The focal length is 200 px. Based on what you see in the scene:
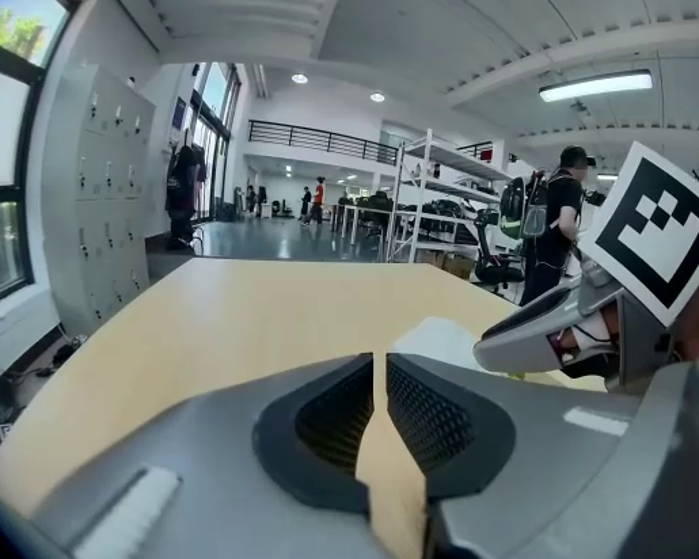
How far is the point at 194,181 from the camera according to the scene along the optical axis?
2034mm

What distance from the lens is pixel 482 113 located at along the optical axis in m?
2.094

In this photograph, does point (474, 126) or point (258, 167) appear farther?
point (258, 167)

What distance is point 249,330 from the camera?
13.19 inches

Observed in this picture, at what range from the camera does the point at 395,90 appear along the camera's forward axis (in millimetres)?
1837

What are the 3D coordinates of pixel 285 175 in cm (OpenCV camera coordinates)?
(-156.6, -241.2, 443.7)

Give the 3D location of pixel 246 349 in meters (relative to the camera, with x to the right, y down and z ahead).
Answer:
(-0.153, 0.104, 0.290)

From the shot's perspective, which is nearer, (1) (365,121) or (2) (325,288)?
(2) (325,288)

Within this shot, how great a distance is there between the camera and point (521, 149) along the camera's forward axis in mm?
2535

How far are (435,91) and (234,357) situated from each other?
130.96 inches

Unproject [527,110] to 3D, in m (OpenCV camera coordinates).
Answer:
(2.415, -2.324, 1.614)

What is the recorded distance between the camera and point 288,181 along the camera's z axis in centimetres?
448.3

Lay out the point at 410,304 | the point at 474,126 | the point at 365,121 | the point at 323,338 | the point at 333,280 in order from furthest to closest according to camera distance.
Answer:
the point at 365,121 → the point at 474,126 → the point at 333,280 → the point at 410,304 → the point at 323,338

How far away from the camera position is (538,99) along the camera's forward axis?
4.277 ft

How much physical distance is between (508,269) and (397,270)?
6.610 ft

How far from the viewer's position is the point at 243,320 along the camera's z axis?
357 mm

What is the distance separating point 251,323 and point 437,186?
8.371ft

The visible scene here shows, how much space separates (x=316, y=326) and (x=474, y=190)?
2668 millimetres

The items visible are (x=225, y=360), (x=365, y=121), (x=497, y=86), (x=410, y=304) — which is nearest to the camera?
(x=225, y=360)

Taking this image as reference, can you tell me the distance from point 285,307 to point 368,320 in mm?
172

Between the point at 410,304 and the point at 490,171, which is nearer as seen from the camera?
the point at 410,304

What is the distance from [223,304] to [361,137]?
5097 mm

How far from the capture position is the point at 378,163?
442.1 cm
